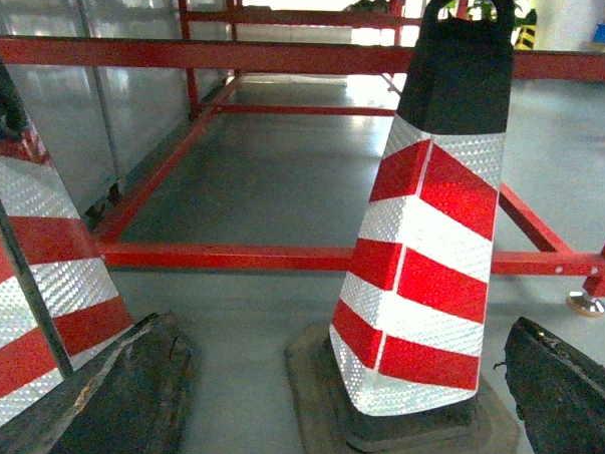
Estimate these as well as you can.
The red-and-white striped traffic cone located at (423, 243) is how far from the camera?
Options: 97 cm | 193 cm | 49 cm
49 cm
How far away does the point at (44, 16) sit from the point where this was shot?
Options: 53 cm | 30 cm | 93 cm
93 cm
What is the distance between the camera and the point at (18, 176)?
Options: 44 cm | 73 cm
44 cm
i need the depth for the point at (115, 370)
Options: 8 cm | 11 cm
8 cm
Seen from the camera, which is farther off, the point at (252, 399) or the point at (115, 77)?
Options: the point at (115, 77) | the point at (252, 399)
the point at (115, 77)
